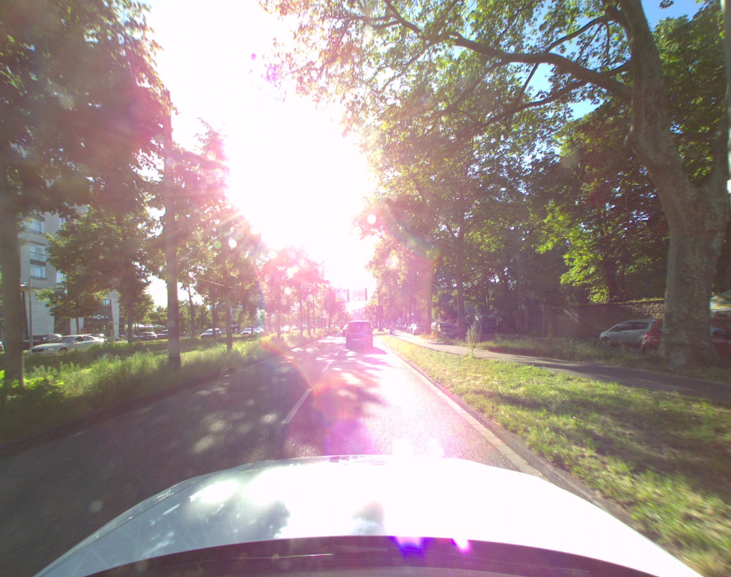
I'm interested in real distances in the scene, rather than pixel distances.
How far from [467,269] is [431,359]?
153 ft

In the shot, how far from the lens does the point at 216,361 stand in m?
12.2

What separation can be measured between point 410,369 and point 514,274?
39.0 metres

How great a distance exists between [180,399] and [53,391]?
250 centimetres

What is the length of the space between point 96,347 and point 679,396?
2787cm

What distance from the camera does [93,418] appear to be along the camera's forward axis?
5.32 m

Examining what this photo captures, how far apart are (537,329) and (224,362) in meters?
31.7

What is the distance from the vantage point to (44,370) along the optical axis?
1316cm

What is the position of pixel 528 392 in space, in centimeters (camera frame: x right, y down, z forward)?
(299, 191, 650)

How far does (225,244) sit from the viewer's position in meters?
14.9

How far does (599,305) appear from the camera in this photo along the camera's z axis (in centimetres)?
2612

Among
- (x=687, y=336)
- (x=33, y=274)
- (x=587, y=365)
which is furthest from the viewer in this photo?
(x=33, y=274)

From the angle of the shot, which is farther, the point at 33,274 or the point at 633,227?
the point at 33,274

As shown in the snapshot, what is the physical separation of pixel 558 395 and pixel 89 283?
26.4 m

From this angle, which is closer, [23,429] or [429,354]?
[23,429]

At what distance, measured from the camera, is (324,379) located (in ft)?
32.0

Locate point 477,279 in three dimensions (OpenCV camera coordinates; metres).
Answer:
(17.45, -1.13, 56.63)

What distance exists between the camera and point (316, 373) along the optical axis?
1095 centimetres

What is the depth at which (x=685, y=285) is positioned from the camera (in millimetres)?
8612

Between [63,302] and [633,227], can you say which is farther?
[63,302]

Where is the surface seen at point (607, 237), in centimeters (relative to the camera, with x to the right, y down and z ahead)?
(1435, -291, 2202)

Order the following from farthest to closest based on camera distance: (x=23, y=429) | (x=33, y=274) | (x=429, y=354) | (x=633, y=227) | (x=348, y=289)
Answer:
(x=348, y=289), (x=33, y=274), (x=633, y=227), (x=429, y=354), (x=23, y=429)

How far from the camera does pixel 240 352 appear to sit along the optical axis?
48.7 feet
